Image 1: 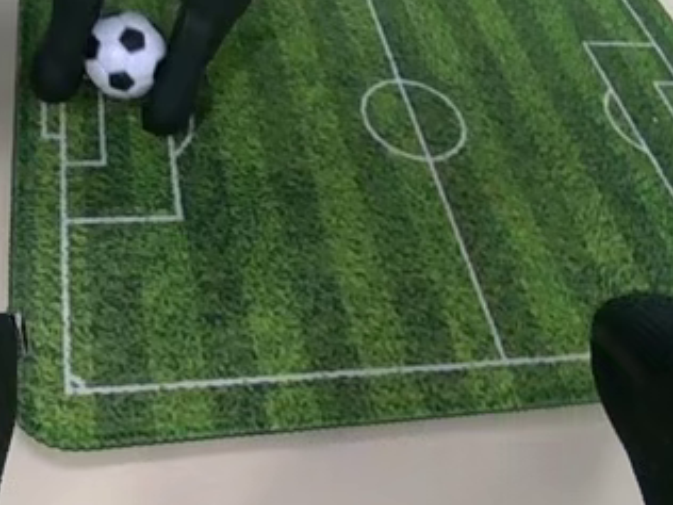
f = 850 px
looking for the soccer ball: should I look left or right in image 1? left
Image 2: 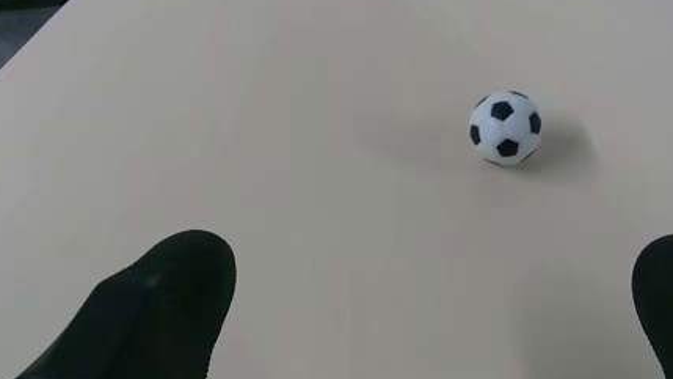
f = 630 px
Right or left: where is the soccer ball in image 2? right
